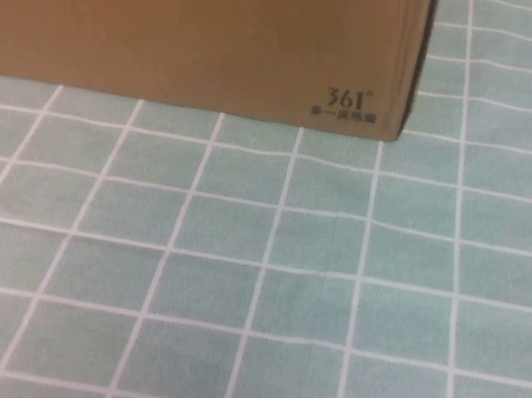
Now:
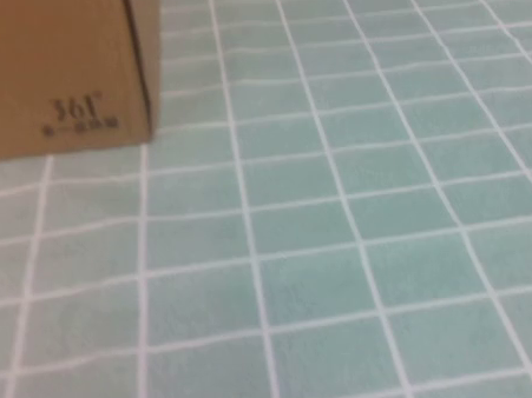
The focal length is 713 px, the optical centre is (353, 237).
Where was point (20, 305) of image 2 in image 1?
[259, 270]
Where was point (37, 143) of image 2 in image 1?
[301, 116]
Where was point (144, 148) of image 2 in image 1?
[381, 145]
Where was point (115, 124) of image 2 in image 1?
[372, 120]
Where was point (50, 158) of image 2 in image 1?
[301, 130]
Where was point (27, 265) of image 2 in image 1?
[269, 233]
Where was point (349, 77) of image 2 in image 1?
out of view
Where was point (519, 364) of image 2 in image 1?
out of view
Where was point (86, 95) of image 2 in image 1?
[360, 92]
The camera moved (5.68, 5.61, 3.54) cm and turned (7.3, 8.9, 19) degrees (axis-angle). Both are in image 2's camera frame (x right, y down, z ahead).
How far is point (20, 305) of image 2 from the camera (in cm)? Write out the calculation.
In image 1: (259, 270)
Lens distortion: small
Without the rotation = (259, 270) rotated by (-7.3, -8.9, -19) degrees = (175, 412)
Disparity in x = 175 - 20 = 155 px
Pixels from centre = 175 - 353 = -178 px
Depth = (focal length × move right - pixels from centre × move ahead) / disparity = (713 × 5.68 - (-178) × 3.54) / 155 = (4049.84 - (-630.12)) / 155 = 4679.96 / 155 = 30.2 cm
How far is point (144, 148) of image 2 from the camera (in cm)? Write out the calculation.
In image 1: (381, 145)
Lens distortion: small
Without the rotation = (381, 145) rotated by (-7.3, -8.9, -19) degrees = (255, 249)
Disparity in x = 255 - 144 = 111 px
Pixels from centre = 255 - 353 = -98 px
Depth = (focal length × move right - pixels from centre × move ahead) / disparity = (713 × 5.68 - (-98) × 3.54) / 111 = (4049.84 - (-346.92)) / 111 = 4396.76 / 111 = 39.6 cm
